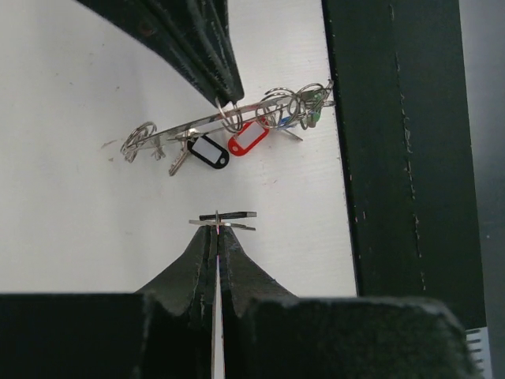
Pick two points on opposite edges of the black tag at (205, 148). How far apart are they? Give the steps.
Actual span ≈ 4.5 cm
Edge pixels: (191, 139), (227, 164)
Span in the image = √((227 − 191)² + (164 − 139)²) = 44 px
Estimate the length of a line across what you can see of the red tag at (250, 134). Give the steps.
Actual span ≈ 4.2 cm
Edge pixels: (231, 153), (261, 124)
Span in the image = √((261 − 231)² + (153 − 124)²) = 42 px
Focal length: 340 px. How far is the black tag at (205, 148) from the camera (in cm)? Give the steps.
Depth = focal length × actual span ÷ span in the image = 340 × 4.5 ÷ 44 = 34.8 cm
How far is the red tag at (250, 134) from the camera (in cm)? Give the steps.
Depth = focal length × actual span ÷ span in the image = 340 × 4.2 ÷ 42 = 34.0 cm
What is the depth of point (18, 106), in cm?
34.7
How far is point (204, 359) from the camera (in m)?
0.07
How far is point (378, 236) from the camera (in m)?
0.36
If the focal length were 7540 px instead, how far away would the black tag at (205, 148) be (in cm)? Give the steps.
Depth = focal length × actual span ÷ span in the image = 7540 × 4.5 ÷ 44 = 771.1 cm
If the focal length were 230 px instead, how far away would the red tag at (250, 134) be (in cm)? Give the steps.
Depth = focal length × actual span ÷ span in the image = 230 × 4.2 ÷ 42 = 23.0 cm
